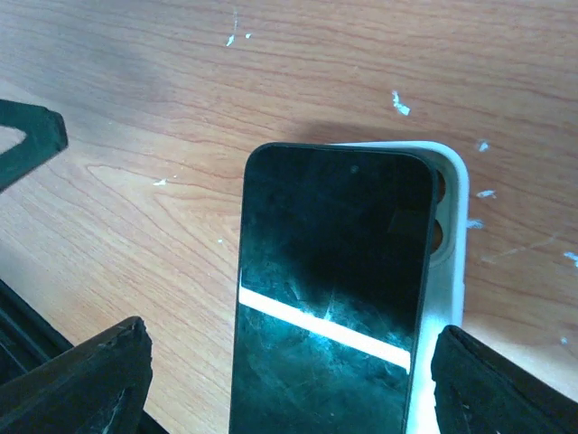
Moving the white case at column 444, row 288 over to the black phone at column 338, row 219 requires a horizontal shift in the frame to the left.
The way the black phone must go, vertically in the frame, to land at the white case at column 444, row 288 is down.
